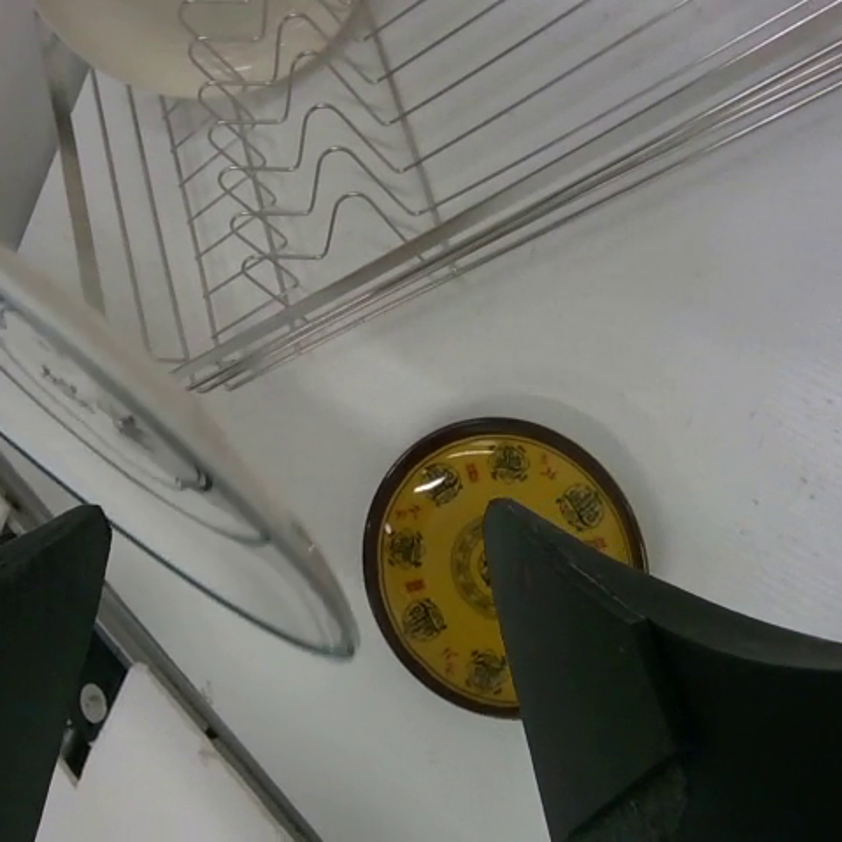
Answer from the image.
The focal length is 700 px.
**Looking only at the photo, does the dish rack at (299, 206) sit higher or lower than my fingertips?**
The dish rack at (299, 206) is higher in the photo.

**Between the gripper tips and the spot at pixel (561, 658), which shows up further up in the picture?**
The gripper tips are further up in the picture.

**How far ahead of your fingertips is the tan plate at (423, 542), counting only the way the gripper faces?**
Around 11.6 cm to go.

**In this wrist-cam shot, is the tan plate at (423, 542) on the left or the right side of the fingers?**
I'm going with right.

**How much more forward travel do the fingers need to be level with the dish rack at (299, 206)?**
About 32.0 cm along the axis.

